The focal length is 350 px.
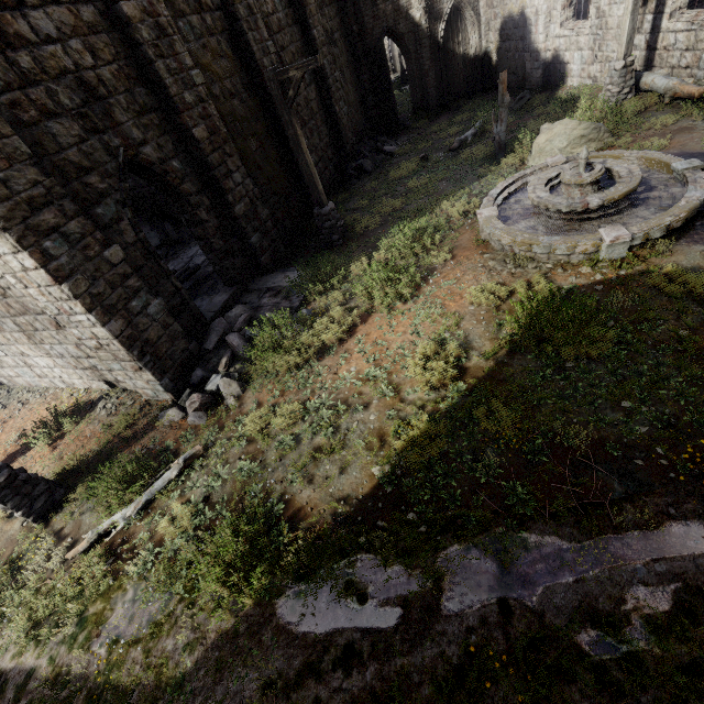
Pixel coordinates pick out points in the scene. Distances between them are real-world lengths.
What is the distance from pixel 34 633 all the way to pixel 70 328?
17.1 feet

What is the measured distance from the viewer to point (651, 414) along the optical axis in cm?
454

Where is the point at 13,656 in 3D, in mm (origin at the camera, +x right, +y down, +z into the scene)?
(-5082, 4570, 5289)

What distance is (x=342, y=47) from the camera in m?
17.2

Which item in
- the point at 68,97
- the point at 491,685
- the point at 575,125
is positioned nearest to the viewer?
the point at 491,685

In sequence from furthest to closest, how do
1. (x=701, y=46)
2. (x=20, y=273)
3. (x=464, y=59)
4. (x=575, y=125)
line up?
(x=464, y=59) > (x=701, y=46) > (x=575, y=125) > (x=20, y=273)

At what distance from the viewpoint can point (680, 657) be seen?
3094 millimetres

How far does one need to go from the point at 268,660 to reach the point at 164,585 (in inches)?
84.2

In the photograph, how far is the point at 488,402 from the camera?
211 inches

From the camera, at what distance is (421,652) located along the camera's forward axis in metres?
3.68

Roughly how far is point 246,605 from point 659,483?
5186mm

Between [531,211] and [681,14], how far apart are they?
10206mm

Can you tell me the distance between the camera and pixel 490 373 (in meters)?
5.85

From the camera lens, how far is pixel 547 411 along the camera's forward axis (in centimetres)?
507

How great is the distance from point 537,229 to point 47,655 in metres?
11.2

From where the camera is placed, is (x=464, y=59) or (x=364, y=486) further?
(x=464, y=59)

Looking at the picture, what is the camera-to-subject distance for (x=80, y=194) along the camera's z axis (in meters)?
6.80

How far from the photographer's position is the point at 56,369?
33.1 ft

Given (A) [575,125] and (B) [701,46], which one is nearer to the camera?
(A) [575,125]

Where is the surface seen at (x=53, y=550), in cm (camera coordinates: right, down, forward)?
(-534, 355, 629)

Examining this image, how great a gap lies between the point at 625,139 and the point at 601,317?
7603mm

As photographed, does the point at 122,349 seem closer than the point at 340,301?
Yes

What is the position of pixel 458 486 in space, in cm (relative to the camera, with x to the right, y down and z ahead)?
(144, 183, 479)
